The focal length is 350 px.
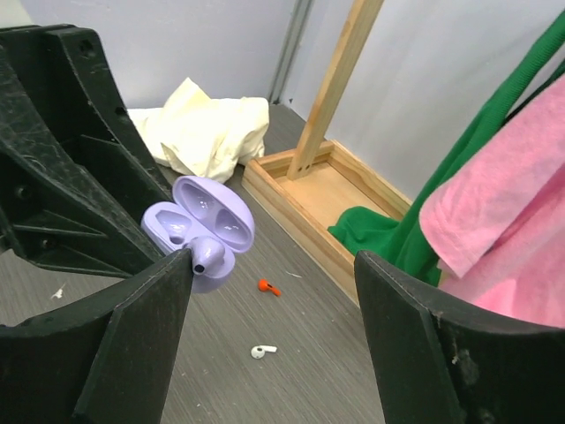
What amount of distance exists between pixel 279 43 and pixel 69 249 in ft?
2.577

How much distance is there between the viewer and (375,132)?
74.7 cm

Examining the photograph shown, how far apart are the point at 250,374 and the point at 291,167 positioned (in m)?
0.372

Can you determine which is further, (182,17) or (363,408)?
(182,17)

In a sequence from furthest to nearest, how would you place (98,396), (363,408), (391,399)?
(363,408), (391,399), (98,396)

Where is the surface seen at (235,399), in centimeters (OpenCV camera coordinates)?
(-4.4, 19.1, 35.8)

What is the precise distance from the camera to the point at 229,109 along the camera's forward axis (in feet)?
2.016

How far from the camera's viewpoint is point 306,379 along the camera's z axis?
0.397 metres

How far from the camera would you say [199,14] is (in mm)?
658

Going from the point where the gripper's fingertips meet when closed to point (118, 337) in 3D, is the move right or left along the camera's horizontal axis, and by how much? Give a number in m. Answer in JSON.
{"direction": "left", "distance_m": 0.036}

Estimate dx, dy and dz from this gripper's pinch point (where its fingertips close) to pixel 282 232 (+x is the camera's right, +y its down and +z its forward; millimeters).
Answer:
(9, 9, 405)

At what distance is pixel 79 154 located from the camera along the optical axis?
0.182m

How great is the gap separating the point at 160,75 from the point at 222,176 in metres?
0.292

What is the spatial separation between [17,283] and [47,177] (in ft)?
1.042

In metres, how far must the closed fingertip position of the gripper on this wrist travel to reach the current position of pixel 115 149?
0.094

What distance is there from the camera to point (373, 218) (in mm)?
614

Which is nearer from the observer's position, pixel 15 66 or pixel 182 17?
pixel 15 66

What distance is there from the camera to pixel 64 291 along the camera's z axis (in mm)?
385

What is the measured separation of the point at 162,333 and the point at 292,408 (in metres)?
0.309

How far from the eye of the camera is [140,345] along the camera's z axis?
9.6cm

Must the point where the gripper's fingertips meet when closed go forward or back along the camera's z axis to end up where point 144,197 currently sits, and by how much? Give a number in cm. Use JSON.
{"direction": "forward", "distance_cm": 2.9}

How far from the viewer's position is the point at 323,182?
2.233 ft

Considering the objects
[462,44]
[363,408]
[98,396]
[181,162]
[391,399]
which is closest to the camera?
[98,396]

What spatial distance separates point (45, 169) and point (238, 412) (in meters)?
0.310

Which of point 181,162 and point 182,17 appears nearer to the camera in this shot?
point 181,162

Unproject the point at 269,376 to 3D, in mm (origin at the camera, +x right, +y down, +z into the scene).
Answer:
(-9, 180, 386)

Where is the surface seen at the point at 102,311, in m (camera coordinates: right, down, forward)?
(-0.042, 0.023, 0.082)
